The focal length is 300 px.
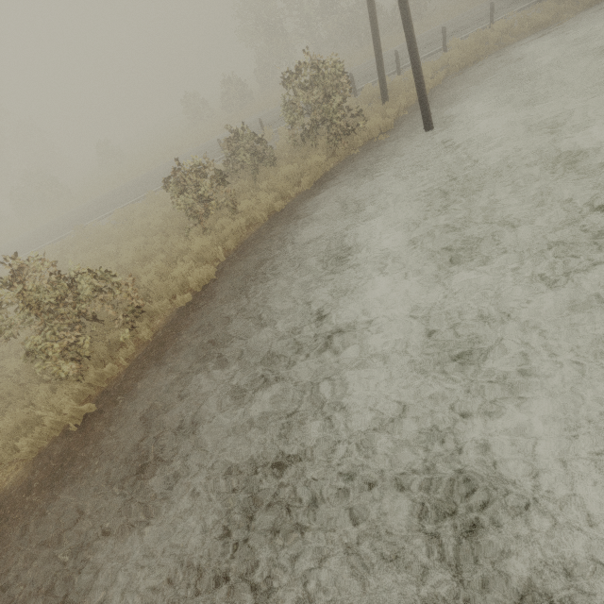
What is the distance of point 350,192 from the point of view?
893 cm

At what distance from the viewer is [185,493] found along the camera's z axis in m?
4.23

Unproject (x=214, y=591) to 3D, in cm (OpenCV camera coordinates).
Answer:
(-97, 320, 334)

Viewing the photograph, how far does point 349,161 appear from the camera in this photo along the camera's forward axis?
10492 mm

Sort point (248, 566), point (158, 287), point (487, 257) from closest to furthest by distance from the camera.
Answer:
point (248, 566)
point (487, 257)
point (158, 287)

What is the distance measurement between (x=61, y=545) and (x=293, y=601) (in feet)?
11.7

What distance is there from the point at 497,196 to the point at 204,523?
7879 mm

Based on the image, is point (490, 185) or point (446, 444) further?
point (490, 185)

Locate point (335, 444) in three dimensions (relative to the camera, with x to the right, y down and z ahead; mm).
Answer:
(445, 1899, 4012)

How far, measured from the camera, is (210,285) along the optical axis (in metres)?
7.93

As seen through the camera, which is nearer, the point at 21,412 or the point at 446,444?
the point at 446,444

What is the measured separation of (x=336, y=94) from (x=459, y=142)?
431 cm

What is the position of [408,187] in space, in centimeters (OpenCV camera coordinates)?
(281, -304, 800)

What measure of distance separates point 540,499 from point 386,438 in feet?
5.11

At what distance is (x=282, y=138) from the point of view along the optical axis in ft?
48.5

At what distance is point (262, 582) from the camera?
325cm

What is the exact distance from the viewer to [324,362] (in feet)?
16.4

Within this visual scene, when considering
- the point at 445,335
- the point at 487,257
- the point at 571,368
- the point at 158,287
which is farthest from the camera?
the point at 158,287

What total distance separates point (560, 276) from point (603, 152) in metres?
3.94

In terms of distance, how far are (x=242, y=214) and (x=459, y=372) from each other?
26.7 feet

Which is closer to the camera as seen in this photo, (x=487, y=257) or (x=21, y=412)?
(x=487, y=257)

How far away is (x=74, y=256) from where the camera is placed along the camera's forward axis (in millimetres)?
13781

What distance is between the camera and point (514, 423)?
3.50 m
